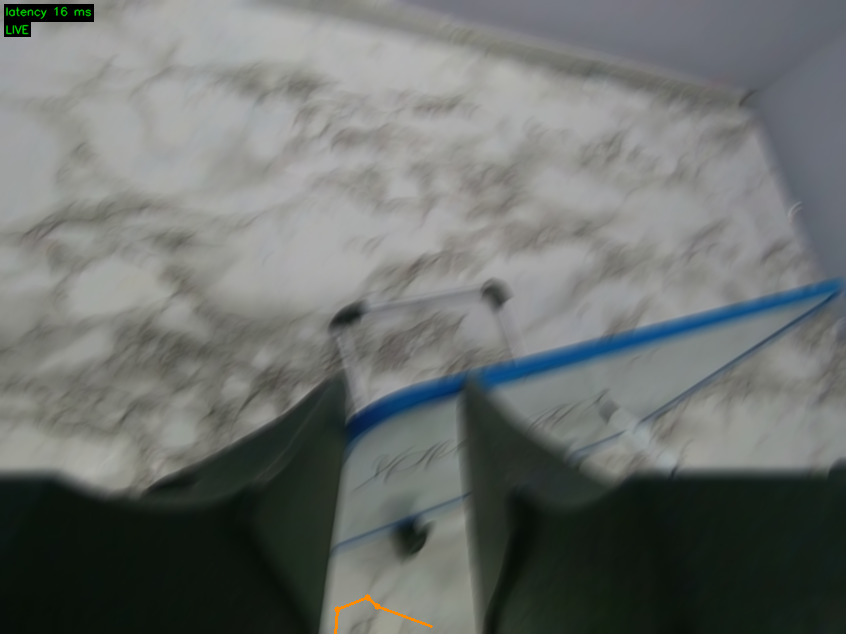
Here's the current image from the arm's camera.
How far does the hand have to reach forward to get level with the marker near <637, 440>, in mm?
~43 mm
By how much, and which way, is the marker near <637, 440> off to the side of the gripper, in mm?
right by 115 mm
